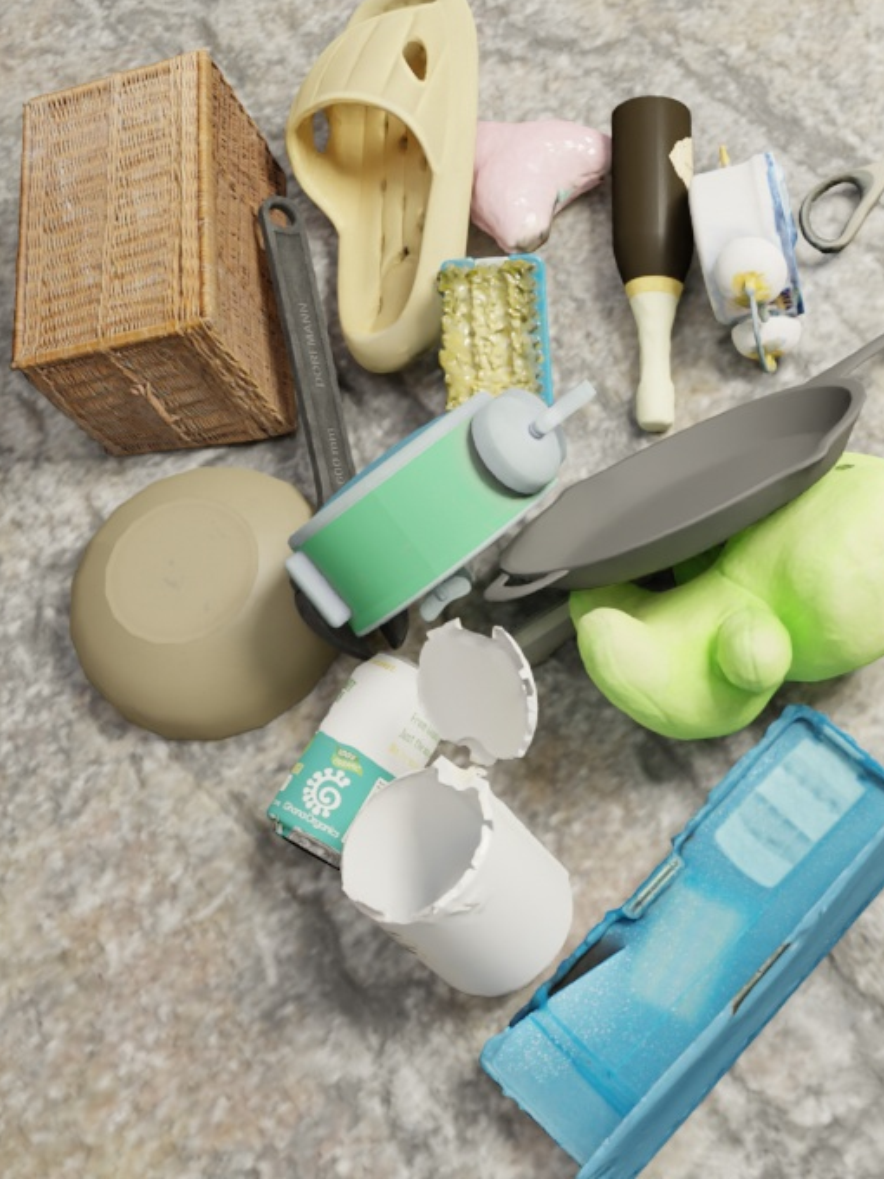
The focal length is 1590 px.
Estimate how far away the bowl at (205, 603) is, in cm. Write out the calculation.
Opposite edges: (203, 467), (203, 741)
Physical size ≈ 14.3 cm
Size in pixels = 741 − 467 = 274 px
Depth = focal length × physical size ÷ size in pixels = 1590 × 14.3 ÷ 274 = 83.0 cm
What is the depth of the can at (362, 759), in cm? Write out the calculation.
Opposite edges: (414, 663), (298, 847)
Physical size ≈ 10.7 cm
Size in pixels = √((414 − 298)² + (847 − 663)²) = 218 px
Depth = focal length × physical size ÷ size in pixels = 1590 × 10.7 ÷ 218 = 78.0 cm
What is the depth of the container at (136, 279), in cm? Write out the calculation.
Opposite edges: (154, 64), (154, 453)
Physical size ≈ 21.5 cm
Size in pixels = 453 − 64 = 389 px
Depth = focal length × physical size ÷ size in pixels = 1590 × 21.5 ÷ 389 = 87.9 cm
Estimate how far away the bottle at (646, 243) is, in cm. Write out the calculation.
Opposite edges: (648, 95), (654, 433)
Physical size ≈ 18.6 cm
Size in pixels = √((654 − 648)² + (433 − 95)²) = 338 px
Depth = focal length × physical size ÷ size in pixels = 1590 × 18.6 ÷ 338 = 87.5 cm
